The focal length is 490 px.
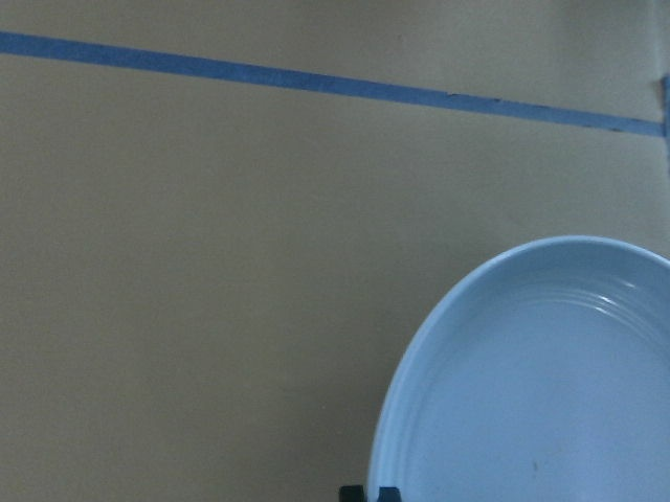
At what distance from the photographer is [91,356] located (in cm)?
20.9

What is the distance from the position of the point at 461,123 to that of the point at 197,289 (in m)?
0.174

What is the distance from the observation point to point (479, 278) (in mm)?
186

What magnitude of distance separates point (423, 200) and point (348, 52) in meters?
0.090

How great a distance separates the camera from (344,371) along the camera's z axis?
241 mm

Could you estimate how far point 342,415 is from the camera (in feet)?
0.783

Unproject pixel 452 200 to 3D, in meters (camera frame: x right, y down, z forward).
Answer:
(0.065, -0.030, 0.272)

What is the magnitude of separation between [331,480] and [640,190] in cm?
26.6

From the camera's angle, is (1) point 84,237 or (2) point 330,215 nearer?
(1) point 84,237

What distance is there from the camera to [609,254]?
0.204 meters

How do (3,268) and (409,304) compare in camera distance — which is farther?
(409,304)

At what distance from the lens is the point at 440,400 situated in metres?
0.192

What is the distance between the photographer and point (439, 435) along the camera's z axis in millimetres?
190

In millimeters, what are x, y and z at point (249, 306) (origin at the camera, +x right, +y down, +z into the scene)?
(-41, 25, 231)

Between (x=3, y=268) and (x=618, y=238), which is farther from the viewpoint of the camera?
(x=618, y=238)

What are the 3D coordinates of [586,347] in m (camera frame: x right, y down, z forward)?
(0.110, 0.041, 0.214)

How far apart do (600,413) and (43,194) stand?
0.856 ft

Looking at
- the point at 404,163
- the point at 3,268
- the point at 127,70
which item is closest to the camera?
the point at 3,268

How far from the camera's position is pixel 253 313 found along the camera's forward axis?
0.232m

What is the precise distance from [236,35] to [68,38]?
7.7 centimetres

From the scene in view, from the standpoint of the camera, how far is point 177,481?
21.3 cm

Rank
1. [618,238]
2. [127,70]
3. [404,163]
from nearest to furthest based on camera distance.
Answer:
[127,70], [404,163], [618,238]

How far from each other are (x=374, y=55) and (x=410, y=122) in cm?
4.2
